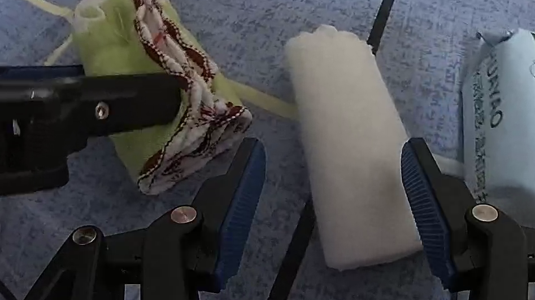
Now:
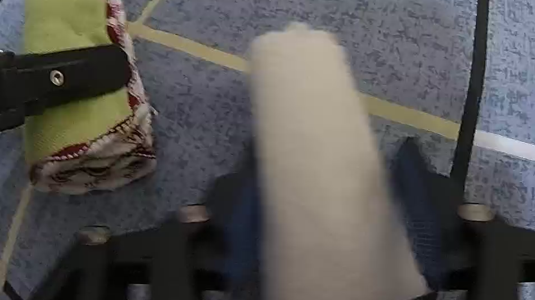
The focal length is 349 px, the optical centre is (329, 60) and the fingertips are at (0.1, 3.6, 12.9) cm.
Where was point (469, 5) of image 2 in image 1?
[367, 19]
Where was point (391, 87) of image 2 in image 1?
[279, 86]
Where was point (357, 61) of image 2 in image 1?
[253, 63]
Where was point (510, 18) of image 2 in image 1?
[406, 32]
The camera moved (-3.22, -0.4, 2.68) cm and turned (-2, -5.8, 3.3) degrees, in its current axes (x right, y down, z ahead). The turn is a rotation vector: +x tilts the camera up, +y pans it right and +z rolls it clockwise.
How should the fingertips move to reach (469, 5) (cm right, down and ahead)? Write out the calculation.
Same point in image 1: (367, 19)
Lens distortion: too large to triangulate
Depth ≈ 16.8 cm
Right of the camera ≈ 7.2 cm
Down from the camera ≈ -2.8 cm
Offset = (right, down, depth) - fingertips = (7.2, -2.8, 16.8) - (0.1, 3.6, 12.9) = (7.1, -6.4, 3.9) cm
Between the fingers? no
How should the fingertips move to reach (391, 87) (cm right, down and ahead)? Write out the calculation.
Same point in image 1: (279, 86)
Lens distortion: small
With the camera's turn undone = (279, 86) rotated by (2, 5.8, -3.3) degrees = (316, 75)
Shift in x = 316 - 391 = -75 px
Pixels from centre = 316 - 329 = -13 px
Depth = (focal length * move right - pixels from centre * move ahead) / shift = (349 * (-3.22) - (-13) * 2.68) / (-75) = (-1123.78 - (-34.84)) / (-75) = -1088.94 / (-75) = 14.5 cm
Right of the camera = (x - centre x) * depth / focal length = (391 - 329) * 14.5 / 349 = 2.6 cm
Down from the camera = (y - centre y) * depth / focal length = (87 - 60) * 14.5 / 349 = 1.1 cm
Offset = (right, down, depth) - fingertips = (2.6, 1.1, 14.5) - (0.1, 3.6, 12.9) = (2.5, -2.5, 1.6) cm
Between the fingers? no
